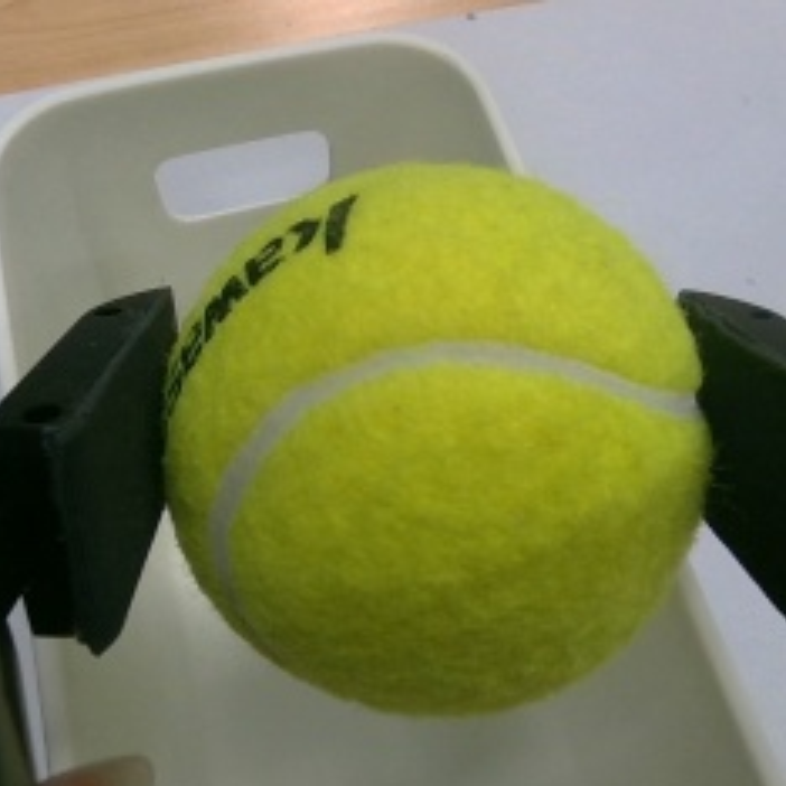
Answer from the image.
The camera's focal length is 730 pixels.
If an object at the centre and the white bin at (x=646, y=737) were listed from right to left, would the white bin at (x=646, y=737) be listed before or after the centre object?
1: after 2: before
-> 2
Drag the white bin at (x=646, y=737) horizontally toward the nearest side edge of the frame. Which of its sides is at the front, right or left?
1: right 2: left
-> 1
